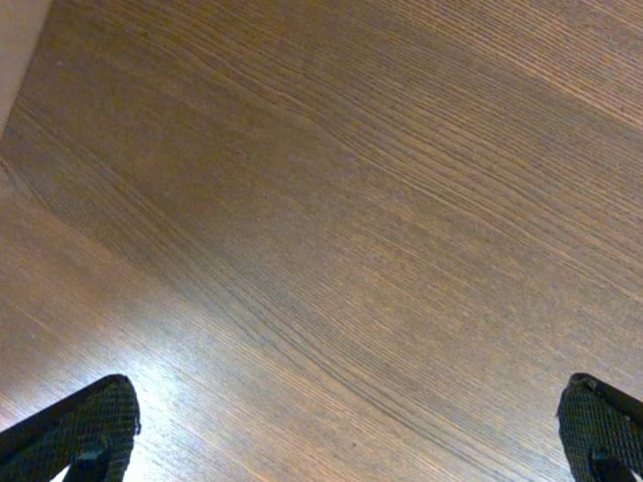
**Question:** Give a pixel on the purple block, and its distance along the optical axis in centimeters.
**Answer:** I don't see any purple block in this image.

**Question:** Point to the table.
**Answer:** [391, 201]

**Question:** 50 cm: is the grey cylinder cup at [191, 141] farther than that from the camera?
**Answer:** This photo doesn't show any grey cylinder cup.

